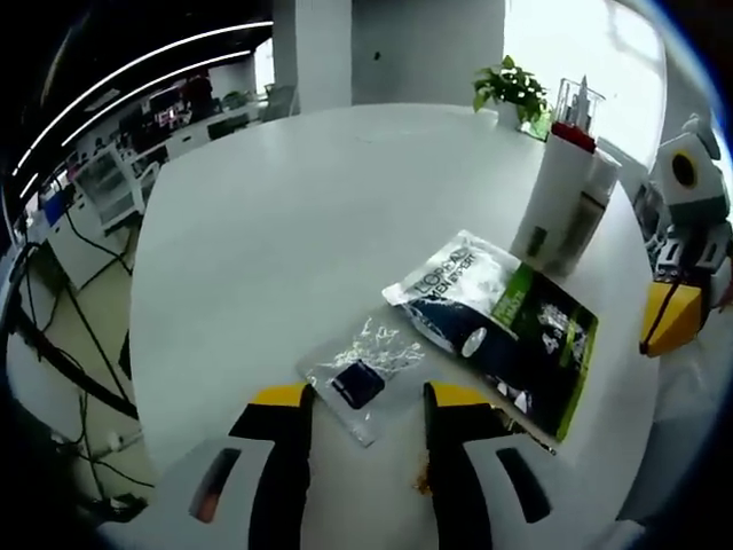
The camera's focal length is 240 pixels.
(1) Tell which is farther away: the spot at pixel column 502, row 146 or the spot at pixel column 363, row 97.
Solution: the spot at pixel column 363, row 97
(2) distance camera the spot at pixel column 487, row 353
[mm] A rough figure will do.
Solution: approximately 129 mm
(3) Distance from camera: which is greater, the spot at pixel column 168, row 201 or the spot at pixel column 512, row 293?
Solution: the spot at pixel column 168, row 201
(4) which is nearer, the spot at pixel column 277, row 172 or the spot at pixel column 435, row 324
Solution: the spot at pixel column 435, row 324
